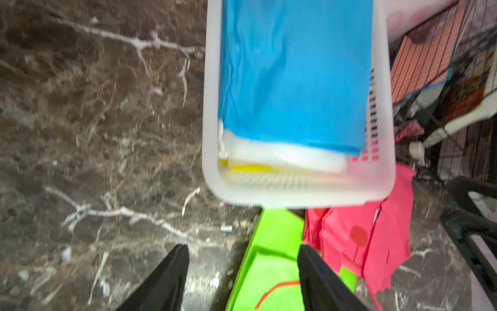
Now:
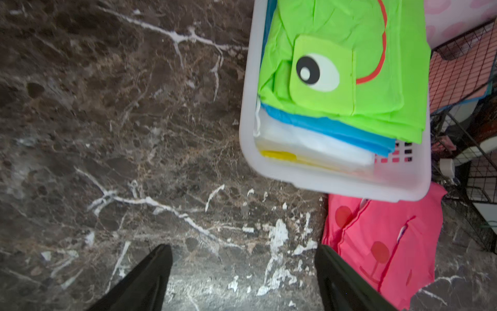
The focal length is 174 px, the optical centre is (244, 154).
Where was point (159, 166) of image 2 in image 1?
[132, 177]
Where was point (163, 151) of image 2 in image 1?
[135, 161]
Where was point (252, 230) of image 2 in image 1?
[230, 228]
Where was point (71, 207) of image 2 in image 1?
[44, 225]
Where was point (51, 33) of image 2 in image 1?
[3, 50]
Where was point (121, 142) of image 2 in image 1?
[90, 156]
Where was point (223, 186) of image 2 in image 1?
[198, 190]
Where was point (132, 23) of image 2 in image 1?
[91, 33]
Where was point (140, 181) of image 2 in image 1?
[114, 193]
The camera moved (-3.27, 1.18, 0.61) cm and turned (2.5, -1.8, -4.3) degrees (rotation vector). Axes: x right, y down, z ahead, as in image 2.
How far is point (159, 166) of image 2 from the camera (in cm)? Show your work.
Match in image 1: (132, 177)
Lens distortion: small
With the camera's turn undone = (132, 177) rotated by (-2.5, 1.8, 4.3) degrees = (137, 176)
Parallax in x = 137 - 159 = -22 px
Pixels from centre = 137 - 244 = -107 px
Depth = (focal length * move right - pixels from centre * move ahead) / parallax = (174 * (-3.27) - (-107) * 0.61) / (-22) = (-568.98 - (-65.27)) / (-22) = -503.71 / (-22) = 22.9 cm
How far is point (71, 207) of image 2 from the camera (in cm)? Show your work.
Match in image 1: (44, 225)
Lens distortion: small
With the camera's turn undone = (44, 225) rotated by (-2.5, 1.8, 4.3) degrees = (48, 216)
Parallax in x = 48 - 71 = -23 px
Pixels from centre = 48 - 244 = -196 px
Depth = (focal length * move right - pixels from centre * move ahead) / parallax = (174 * (-3.27) - (-196) * 0.61) / (-23) = (-568.98 - (-119.56)) / (-23) = -449.42 / (-23) = 19.5 cm
